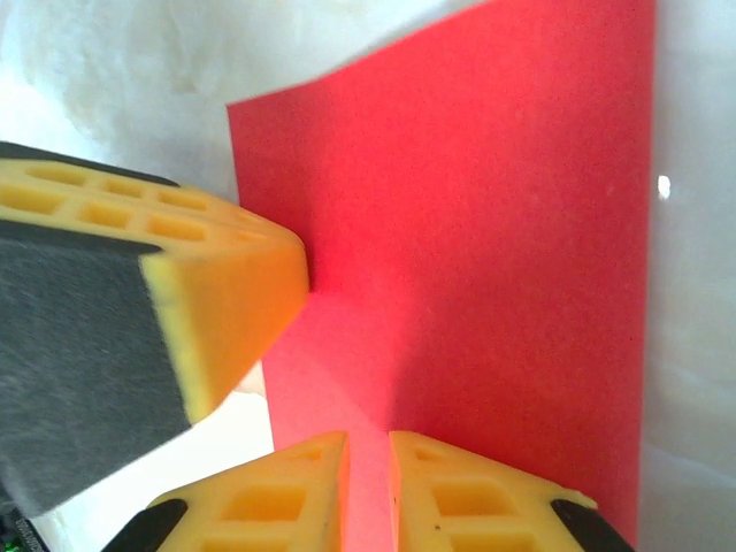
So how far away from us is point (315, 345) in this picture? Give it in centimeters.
Its depth is about 11.1 centimeters.
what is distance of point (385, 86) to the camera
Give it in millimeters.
Roughly 84 millimeters from the viewpoint.
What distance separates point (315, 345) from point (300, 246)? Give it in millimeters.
Roughly 26 millimeters.
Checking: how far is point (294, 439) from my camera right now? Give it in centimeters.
Its depth is about 12.4 centimeters.
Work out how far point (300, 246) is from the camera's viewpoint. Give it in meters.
Looks like 0.101 meters.
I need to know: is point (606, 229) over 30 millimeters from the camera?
yes
